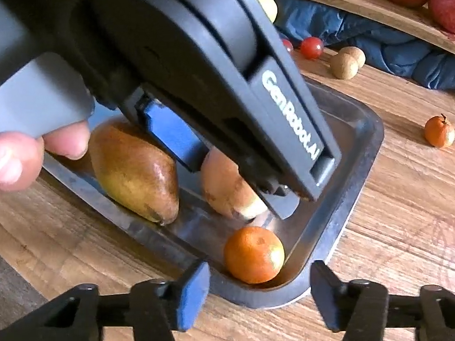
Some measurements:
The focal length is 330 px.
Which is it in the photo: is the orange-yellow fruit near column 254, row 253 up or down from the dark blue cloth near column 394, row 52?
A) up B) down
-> B
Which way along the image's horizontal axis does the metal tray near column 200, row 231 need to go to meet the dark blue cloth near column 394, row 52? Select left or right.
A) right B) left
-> A
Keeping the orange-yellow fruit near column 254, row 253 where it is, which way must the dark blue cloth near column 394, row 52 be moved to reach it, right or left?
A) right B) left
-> B
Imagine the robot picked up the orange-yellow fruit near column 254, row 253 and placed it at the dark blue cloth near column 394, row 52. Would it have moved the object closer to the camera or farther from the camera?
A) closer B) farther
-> B
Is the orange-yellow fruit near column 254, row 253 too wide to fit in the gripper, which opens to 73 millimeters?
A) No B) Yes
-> A
